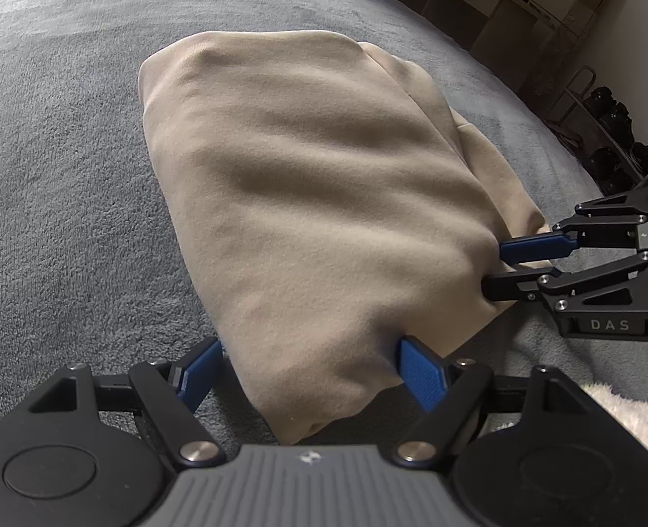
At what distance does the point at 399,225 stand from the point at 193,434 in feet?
0.47

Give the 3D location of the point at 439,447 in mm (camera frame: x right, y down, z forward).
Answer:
(23, 36, 63)

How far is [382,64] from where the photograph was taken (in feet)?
0.83

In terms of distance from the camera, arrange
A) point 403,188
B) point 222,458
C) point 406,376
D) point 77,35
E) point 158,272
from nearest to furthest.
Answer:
point 222,458 → point 406,376 → point 158,272 → point 403,188 → point 77,35

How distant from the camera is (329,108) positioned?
0.631 ft

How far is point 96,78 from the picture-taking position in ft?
0.74

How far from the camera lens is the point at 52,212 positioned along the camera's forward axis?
0.16m

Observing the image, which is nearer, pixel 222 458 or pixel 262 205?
pixel 222 458

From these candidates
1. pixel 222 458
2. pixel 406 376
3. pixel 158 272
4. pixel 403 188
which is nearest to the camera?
pixel 222 458

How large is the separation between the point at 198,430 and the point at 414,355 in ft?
0.28

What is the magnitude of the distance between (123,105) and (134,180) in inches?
3.13

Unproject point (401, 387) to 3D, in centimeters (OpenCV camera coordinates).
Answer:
(4.0, 6.3, 17.7)

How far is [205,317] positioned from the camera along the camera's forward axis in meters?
0.16

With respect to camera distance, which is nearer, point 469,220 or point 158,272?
point 158,272

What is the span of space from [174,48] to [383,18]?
51.7 centimetres

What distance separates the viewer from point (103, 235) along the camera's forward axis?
16.4cm

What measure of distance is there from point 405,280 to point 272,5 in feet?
1.50

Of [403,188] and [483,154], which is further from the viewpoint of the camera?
[483,154]

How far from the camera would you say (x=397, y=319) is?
0.502 ft

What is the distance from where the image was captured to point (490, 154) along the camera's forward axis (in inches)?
10.76

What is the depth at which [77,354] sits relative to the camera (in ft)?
0.43

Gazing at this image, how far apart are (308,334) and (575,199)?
0.46 meters

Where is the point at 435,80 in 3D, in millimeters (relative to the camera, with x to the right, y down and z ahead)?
(151, -243, 432)
